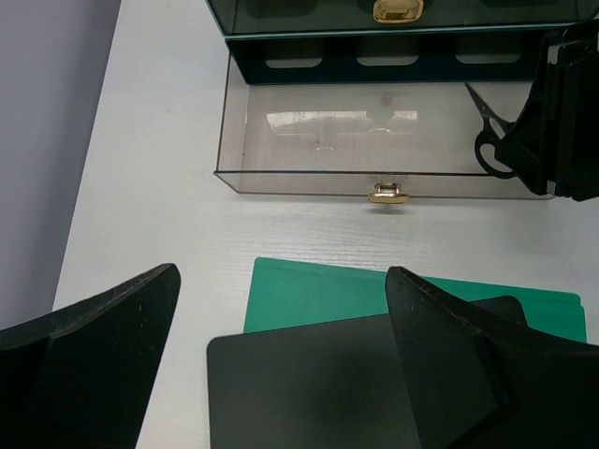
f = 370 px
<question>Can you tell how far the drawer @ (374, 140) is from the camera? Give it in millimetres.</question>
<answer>approximately 401 mm</answer>
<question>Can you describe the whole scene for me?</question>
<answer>A pale tabletop holds a small drawer unit with clear, see-through drawers and gold-coloured handles, and a pair of dark scissors is at the right. Nearer the camera, a flat black item lies over a flat green one. Dark gripper parts reach in from the bottom of the view, and another dark gripper-like object is at the right edge.</answer>
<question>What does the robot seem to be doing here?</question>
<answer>It seems to be putting scissors into a drawer or taking them out.</answer>
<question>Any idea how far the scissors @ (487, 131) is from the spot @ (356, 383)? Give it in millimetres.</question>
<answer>approximately 262 mm</answer>
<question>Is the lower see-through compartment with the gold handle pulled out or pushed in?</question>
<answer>It is pulled out.</answer>
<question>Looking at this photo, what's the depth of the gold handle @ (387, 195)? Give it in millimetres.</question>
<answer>approximately 343 mm</answer>
